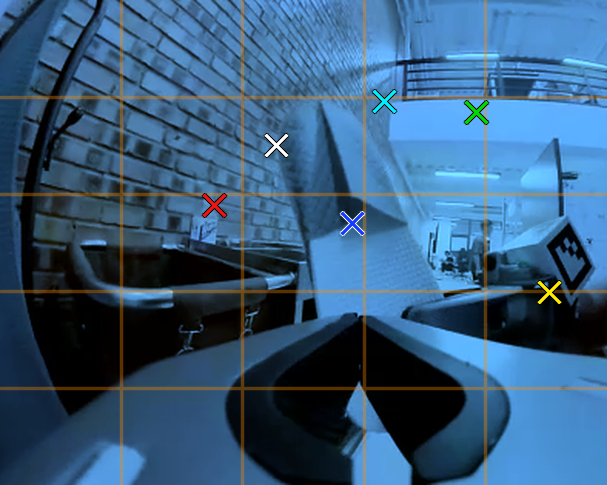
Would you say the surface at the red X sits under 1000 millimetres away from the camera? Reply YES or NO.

YES

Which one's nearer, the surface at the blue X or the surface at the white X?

the surface at the blue X

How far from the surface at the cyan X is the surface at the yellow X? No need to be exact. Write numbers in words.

three thousand forty-five millimetres

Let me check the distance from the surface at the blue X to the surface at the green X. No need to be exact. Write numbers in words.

three thousand three hundred twenty-seven millimetres

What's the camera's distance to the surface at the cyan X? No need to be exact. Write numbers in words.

two thousand four hundred forty-five millimetres

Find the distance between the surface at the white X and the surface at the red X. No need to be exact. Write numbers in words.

four hundred eighteen millimetres

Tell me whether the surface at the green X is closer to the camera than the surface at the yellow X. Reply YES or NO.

NO

